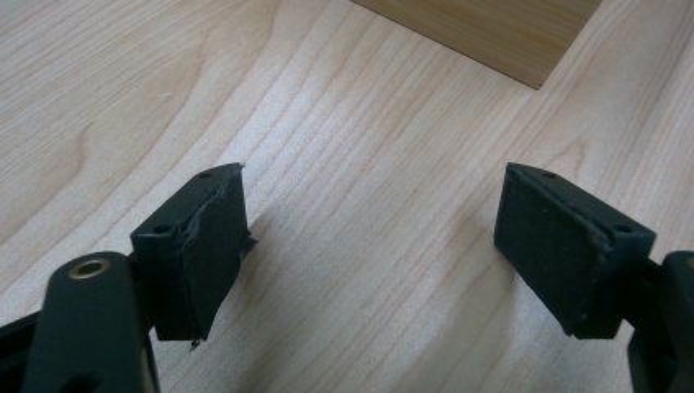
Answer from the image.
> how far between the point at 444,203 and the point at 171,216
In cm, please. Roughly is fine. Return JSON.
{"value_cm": 7}
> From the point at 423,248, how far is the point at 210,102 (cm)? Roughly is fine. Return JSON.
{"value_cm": 9}
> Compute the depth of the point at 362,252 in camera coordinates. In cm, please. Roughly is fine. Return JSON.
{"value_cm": 10}
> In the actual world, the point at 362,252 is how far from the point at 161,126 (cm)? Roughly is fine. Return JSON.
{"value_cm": 8}
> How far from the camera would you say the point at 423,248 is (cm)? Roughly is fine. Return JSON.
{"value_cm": 10}
